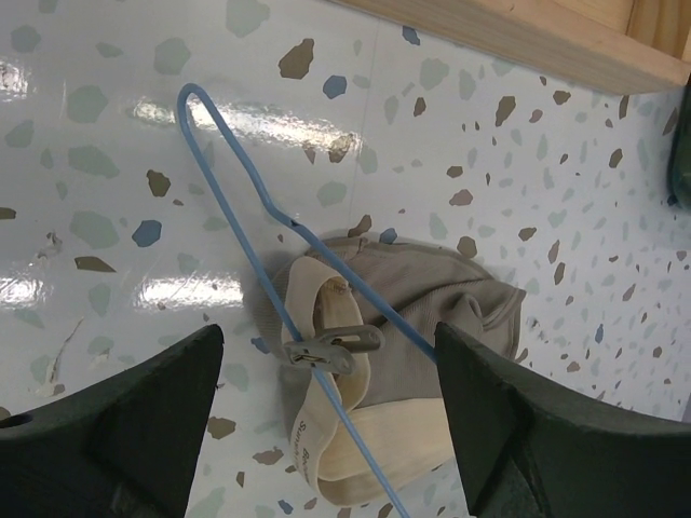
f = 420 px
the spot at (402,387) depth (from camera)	29 cm.
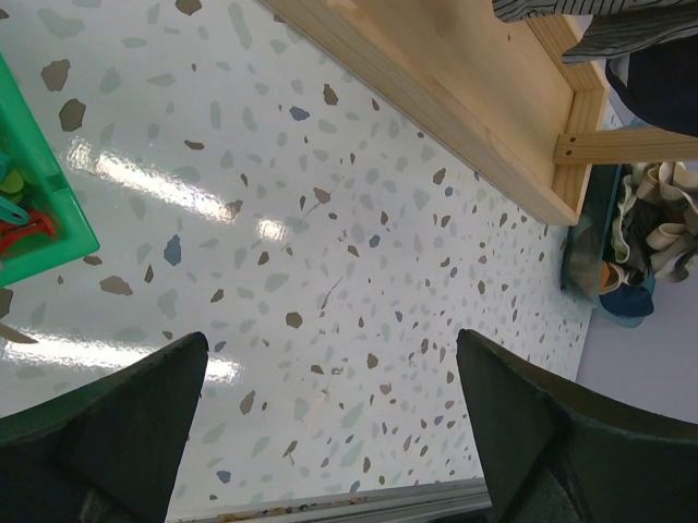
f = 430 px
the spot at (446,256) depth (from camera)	52 cm.
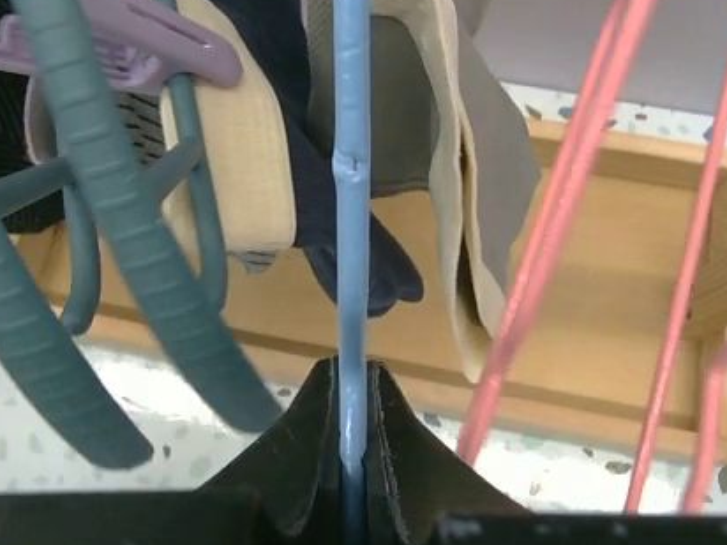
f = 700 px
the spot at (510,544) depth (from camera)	3 cm.
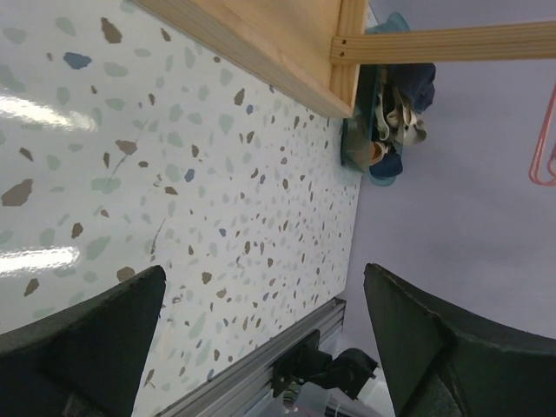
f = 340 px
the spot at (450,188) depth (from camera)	83 cm.
